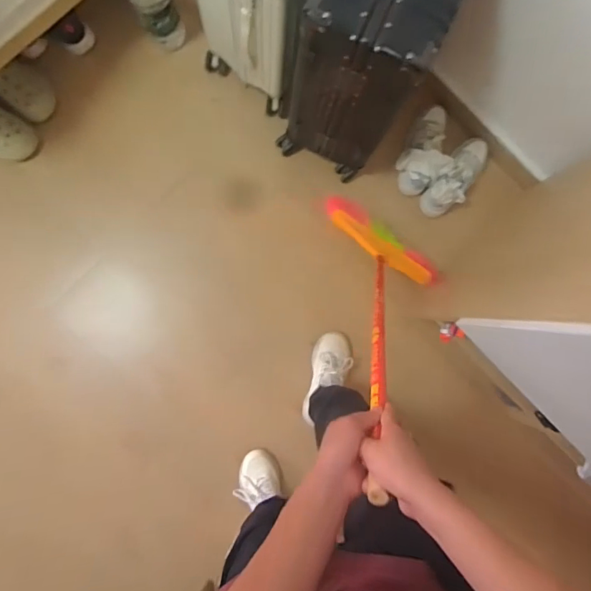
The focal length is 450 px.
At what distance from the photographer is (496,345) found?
1.13m

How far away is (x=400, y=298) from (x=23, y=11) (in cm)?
119.7

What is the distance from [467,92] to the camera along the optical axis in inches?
53.54

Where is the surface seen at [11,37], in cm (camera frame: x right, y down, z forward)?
(-66.9, -61.2, 108.1)

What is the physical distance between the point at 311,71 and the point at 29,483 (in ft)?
6.75

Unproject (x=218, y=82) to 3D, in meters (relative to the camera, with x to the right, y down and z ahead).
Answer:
(-0.241, -0.684, 1.447)

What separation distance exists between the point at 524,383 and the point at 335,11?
0.93 metres

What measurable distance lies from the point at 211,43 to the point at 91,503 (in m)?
2.03

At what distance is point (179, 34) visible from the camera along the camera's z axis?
4.665 feet

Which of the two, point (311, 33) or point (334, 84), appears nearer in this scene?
point (311, 33)

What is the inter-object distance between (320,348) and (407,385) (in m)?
0.30

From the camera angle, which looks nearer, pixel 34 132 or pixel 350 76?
pixel 350 76

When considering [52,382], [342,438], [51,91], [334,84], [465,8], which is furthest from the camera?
[52,382]

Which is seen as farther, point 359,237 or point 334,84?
point 359,237

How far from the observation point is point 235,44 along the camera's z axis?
118.3 cm

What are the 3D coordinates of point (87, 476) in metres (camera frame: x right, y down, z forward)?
(-0.975, 0.856, 2.171)

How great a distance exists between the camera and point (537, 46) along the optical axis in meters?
1.11

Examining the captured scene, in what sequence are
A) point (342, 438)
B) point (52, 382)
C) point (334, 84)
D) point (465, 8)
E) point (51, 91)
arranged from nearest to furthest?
point (342, 438), point (334, 84), point (465, 8), point (51, 91), point (52, 382)

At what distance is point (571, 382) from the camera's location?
1020mm

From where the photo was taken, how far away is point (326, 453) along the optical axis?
49.4cm

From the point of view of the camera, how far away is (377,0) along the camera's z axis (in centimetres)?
75.9

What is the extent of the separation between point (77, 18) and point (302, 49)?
884mm

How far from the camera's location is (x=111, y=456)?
2.12 metres
